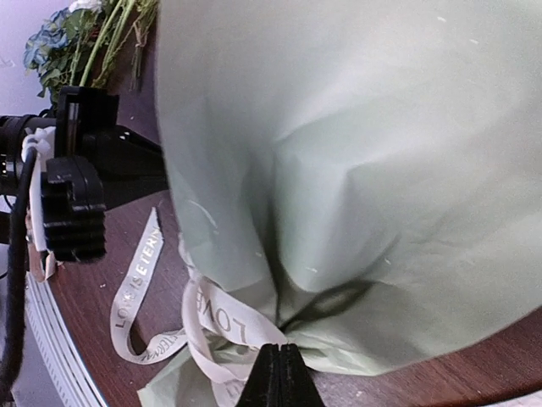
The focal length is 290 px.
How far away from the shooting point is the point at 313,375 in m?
0.160

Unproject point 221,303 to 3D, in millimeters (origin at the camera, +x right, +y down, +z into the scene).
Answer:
(-20, 38, 101)

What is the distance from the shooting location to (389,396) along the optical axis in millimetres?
139

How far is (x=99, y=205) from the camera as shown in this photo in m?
0.087

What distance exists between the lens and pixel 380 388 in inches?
5.59

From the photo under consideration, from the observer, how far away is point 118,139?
0.491 ft

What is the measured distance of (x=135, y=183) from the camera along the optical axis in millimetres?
162

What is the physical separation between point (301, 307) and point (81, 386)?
1.175 ft

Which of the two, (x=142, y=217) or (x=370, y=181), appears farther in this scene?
(x=142, y=217)

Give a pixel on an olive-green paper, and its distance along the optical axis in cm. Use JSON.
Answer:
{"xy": [356, 170], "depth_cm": 8.1}

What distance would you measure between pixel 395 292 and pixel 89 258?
0.403ft

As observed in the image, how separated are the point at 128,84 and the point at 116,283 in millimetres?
248

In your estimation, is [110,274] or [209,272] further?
[110,274]

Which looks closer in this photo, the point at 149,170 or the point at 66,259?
the point at 66,259

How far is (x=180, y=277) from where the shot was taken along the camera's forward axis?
221mm

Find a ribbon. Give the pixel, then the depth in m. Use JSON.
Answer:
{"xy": [223, 318], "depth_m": 0.101}

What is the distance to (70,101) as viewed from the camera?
0.130 meters

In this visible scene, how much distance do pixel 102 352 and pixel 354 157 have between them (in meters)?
0.330

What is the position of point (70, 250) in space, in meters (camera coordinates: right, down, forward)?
(-0.073, 0.017, 0.084)
